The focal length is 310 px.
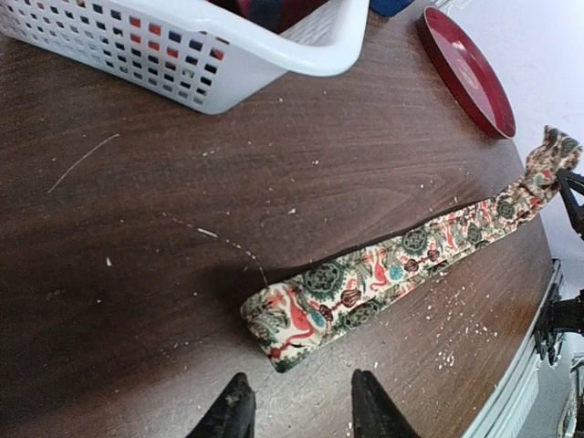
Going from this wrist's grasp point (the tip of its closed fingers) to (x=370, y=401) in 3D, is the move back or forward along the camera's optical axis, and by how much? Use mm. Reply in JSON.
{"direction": "back", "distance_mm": 21}

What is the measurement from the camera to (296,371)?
181 millimetres

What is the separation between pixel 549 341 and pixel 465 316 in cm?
31.6

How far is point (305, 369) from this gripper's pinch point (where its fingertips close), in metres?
0.099

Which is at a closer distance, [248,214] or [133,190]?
[133,190]

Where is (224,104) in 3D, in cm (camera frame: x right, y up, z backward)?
(-4.6, 7.5, -17.2)

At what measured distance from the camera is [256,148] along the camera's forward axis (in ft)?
0.678

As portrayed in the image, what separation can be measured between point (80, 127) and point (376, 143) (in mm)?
242

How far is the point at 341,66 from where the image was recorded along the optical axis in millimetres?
112

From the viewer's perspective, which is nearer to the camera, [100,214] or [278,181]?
[100,214]

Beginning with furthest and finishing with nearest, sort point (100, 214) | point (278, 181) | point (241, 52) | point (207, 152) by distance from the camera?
point (278, 181) → point (207, 152) → point (100, 214) → point (241, 52)

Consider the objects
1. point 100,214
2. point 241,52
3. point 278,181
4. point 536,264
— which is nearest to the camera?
point 241,52

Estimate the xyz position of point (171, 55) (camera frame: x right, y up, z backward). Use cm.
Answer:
(-6.3, 8.4, -12.4)

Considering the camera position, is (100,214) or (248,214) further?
(248,214)

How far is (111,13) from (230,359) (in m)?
0.189

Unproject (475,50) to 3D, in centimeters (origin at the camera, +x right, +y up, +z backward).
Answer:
(39.7, 40.2, -53.9)

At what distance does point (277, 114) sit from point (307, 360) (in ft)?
0.585

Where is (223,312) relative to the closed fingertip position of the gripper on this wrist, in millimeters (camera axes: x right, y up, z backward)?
(-46, 4, -75)

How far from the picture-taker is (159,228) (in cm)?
16.1

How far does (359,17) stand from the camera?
13.1 cm

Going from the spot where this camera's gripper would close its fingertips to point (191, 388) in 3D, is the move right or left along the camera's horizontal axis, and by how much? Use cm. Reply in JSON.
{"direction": "left", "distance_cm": 6.2}

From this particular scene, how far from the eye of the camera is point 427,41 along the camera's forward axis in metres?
0.402

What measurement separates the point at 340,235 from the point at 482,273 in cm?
22.2

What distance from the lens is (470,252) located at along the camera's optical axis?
315 millimetres

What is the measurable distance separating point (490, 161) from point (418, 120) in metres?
0.195

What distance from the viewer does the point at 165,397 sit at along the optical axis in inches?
5.44

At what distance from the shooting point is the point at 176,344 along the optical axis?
0.492 feet
